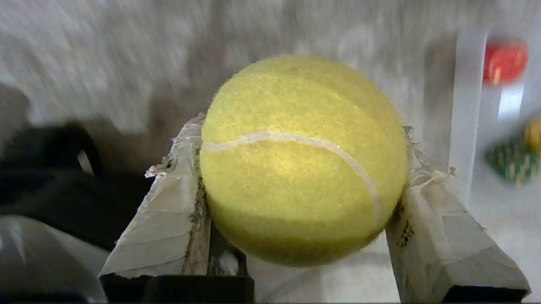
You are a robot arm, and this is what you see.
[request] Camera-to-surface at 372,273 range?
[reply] 0.626 m
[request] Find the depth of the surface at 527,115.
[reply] 0.472 m
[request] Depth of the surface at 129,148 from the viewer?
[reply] 0.514 m
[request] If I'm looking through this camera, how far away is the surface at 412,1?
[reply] 0.405 m
